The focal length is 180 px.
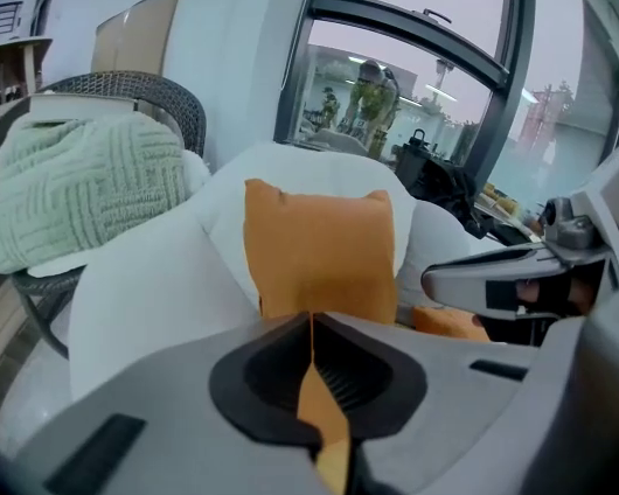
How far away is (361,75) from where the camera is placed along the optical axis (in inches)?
21.12

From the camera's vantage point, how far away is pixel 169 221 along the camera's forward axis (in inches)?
6.68

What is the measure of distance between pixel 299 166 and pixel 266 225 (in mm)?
162

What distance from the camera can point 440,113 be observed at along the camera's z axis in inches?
21.82

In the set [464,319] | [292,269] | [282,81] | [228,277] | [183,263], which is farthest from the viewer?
[282,81]

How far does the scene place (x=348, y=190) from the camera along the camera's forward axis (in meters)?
0.31

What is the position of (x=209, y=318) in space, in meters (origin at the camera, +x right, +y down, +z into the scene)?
(-0.111, 0.081, 0.179)

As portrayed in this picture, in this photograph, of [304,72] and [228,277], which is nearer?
[228,277]

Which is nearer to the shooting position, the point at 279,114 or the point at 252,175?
the point at 252,175

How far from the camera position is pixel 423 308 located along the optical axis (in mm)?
329

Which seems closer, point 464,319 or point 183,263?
point 183,263

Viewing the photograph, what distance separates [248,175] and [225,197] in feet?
0.15

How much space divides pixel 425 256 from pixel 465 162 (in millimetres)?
672

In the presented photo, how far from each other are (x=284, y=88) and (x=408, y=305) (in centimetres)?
81.4

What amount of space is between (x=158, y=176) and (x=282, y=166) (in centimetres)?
17.2

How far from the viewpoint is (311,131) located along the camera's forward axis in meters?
0.76

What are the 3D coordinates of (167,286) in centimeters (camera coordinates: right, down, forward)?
(-14.4, 4.3, 15.1)

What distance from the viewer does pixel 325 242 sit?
144 millimetres

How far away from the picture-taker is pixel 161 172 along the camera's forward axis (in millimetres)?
171

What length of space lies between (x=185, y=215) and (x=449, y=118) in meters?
1.03

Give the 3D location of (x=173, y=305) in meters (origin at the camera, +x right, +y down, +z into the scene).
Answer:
(-0.138, 0.062, 0.152)

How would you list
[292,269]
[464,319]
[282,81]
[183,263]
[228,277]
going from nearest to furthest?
[292,269] → [183,263] → [228,277] → [464,319] → [282,81]

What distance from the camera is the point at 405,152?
44.0 centimetres
